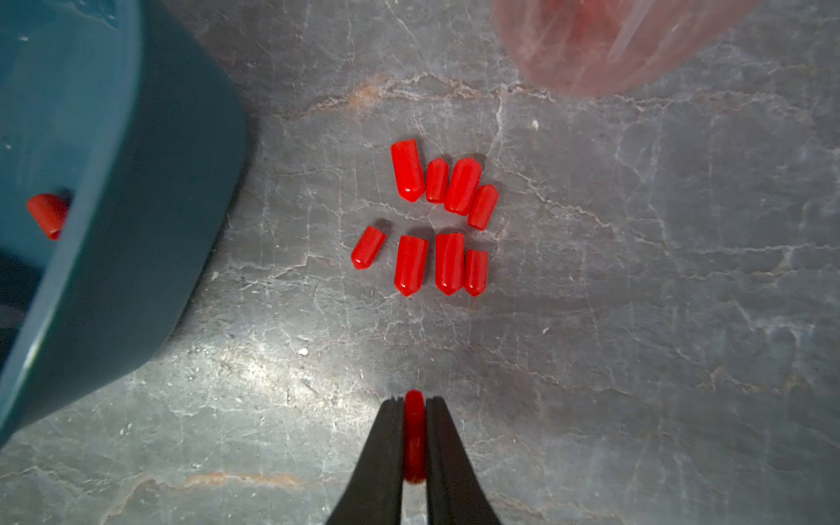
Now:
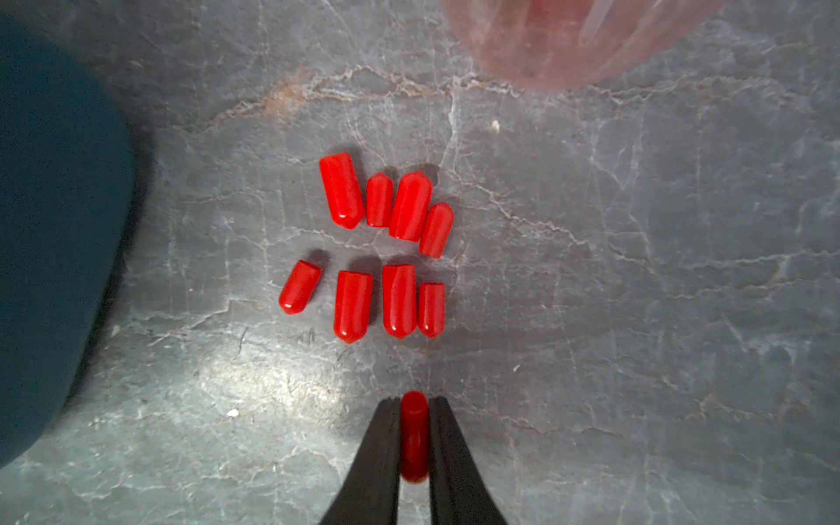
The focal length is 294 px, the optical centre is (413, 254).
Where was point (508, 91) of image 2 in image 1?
[547, 96]
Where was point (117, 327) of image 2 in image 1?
[216, 273]
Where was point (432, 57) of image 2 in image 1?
[485, 67]
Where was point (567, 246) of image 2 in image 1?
[593, 228]
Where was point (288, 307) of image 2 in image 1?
[356, 264]
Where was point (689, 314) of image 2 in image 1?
[701, 294]
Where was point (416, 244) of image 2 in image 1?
[465, 218]
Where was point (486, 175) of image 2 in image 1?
[525, 164]
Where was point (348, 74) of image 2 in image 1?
[416, 79]
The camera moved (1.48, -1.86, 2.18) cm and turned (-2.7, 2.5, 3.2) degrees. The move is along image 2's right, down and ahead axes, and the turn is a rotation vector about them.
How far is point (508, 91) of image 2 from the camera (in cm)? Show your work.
Match in image 1: (547, 96)
Lens distortion: small, but non-square pixels can throw off triangulation
Depth by eye ≈ 10.8 cm
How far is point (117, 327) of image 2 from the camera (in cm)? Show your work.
Match in image 1: (216, 273)
Lens distortion: small
Corrected for the turn = (216, 273) rotated by (2.7, -2.5, -3.2) degrees = (198, 271)
Disparity in x = 198 - 117 = 81 px
Pixels from centre = 198 - 413 = -215 px
Depth = (focal length * move right - pixels from centre * move ahead) / disparity = (294 * 1.48 - (-215) * 2.18) / 81 = (435.12 - (-468.7)) / 81 = 903.82 / 81 = 11.2 cm
